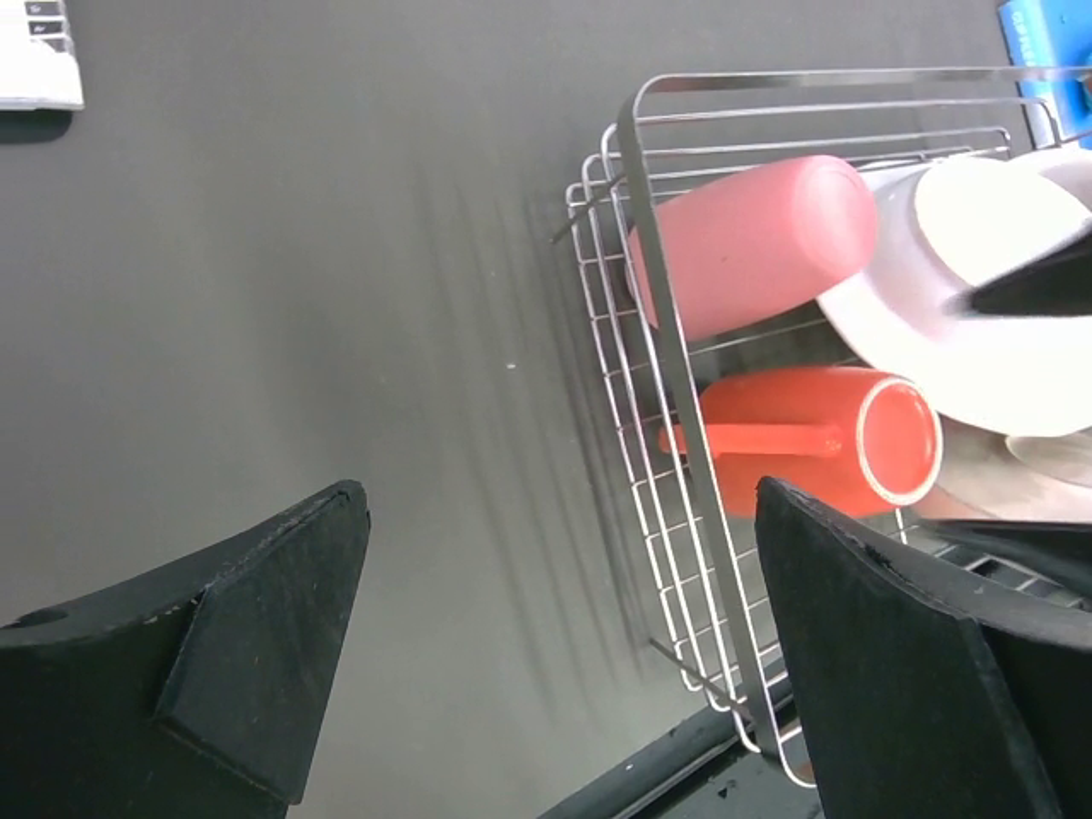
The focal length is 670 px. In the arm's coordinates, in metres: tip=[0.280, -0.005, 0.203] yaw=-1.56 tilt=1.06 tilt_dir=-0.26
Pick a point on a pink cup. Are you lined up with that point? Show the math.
Pink cup: at (751, 239)
Spot straight below the gripper: (394, 496)
Offset right in the picture ≈ 0.126 m
Offset up in the picture ≈ 0.109 m
Picture right, in the arm's axes = (cos(yaw), sin(yaw)) = (cos(-1.56), sin(-1.56)) = (0.011, -1.000)
Picture up, in the arm's axes = (-sin(yaw), cos(yaw)) = (1.000, 0.011)
Move = offset right × picture right + offset up × picture up = 0.126 × (0.011, -1.000) + 0.109 × (1.000, 0.011) = (0.110, -0.125) m
Goal = tip + move = (0.280, -0.005) + (0.110, -0.125) = (0.390, -0.130) m
Distance to move = √(0.110² + (-0.125)²) = 0.167 m
Lined up (within 0.02 m)? 0.167 ≥ 0.02, so no
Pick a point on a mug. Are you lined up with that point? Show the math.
Mug: at (811, 441)
Spot straight below the gripper: (394, 496)
Offset right in the picture ≈ 0.156 m
Offset up in the picture ≈ 0.023 m
Picture right, in the arm's axes = (cos(yaw), sin(yaw)) = (cos(-1.56), sin(-1.56)) = (0.011, -1.000)
Picture up, in the arm's axes = (-sin(yaw), cos(yaw)) = (1.000, 0.011)
Move = offset right × picture right + offset up × picture up = 0.156 × (0.011, -1.000) + 0.023 × (1.000, 0.011) = (0.025, -0.156) m
Goal = tip + move = (0.280, -0.005) + (0.025, -0.156) = (0.305, -0.161) m
Distance to move = √(0.025² + (-0.156)²) = 0.158 m
Lined up (within 0.02 m)? 0.158 ≥ 0.02, so no
